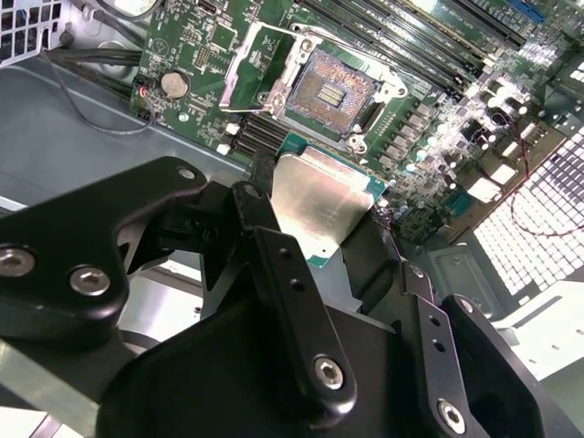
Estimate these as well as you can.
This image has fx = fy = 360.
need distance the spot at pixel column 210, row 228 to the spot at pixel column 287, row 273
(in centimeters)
3.6
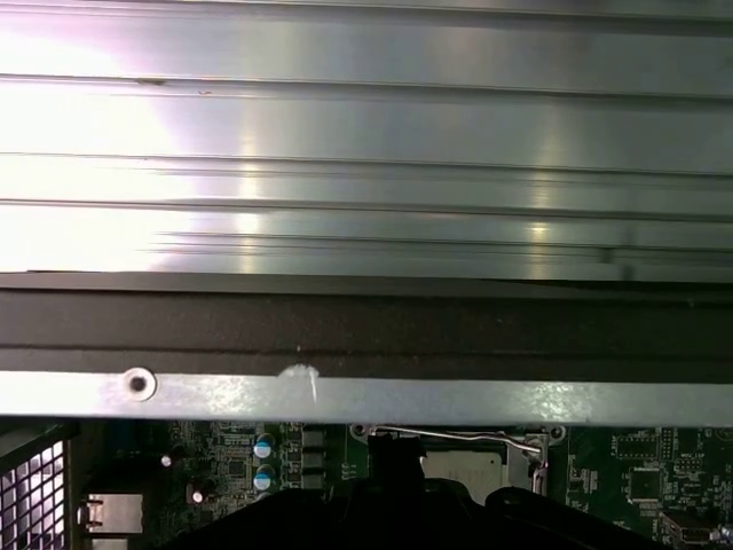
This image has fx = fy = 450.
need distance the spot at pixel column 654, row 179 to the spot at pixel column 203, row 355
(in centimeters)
23.4
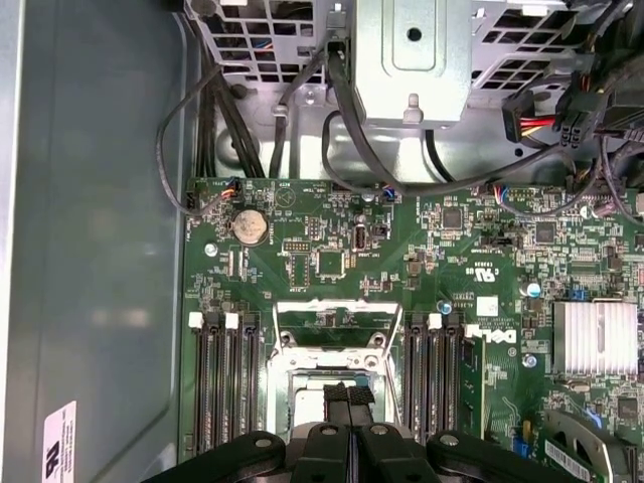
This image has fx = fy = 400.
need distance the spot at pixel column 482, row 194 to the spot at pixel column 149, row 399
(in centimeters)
22.1
